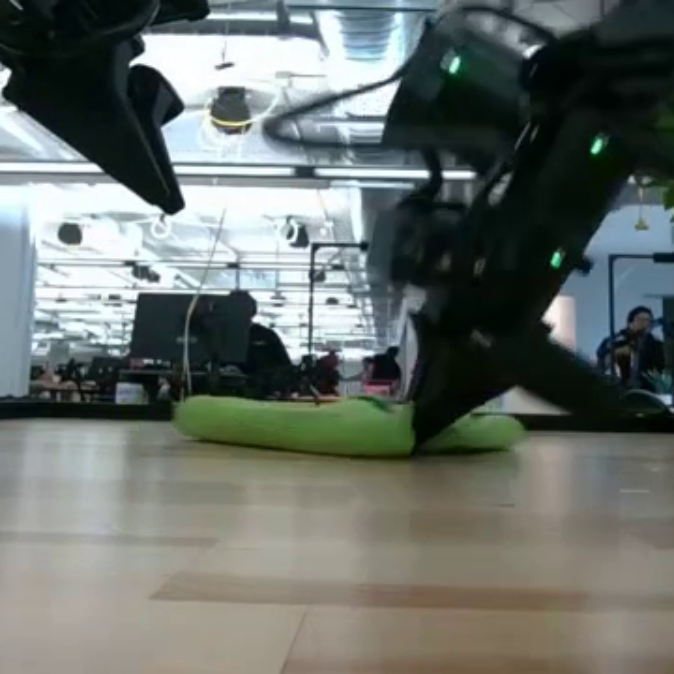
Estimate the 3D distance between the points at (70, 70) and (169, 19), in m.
0.084
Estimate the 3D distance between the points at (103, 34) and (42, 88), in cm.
4.0
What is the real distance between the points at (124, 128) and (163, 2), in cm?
8.4
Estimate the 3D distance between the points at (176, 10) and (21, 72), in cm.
10.2
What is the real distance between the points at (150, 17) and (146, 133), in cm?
6.4
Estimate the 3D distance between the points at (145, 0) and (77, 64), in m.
0.065
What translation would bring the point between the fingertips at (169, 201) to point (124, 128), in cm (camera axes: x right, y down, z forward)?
-1.2, -2.9, -2.9
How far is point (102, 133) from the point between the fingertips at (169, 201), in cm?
4.6
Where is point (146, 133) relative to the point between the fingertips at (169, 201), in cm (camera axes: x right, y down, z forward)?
-1.8, -4.2, 1.6
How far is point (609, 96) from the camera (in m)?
0.330
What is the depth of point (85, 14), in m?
0.280
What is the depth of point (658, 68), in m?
0.312
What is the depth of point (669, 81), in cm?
31.4
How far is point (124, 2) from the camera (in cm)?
32.1
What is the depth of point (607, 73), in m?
0.319
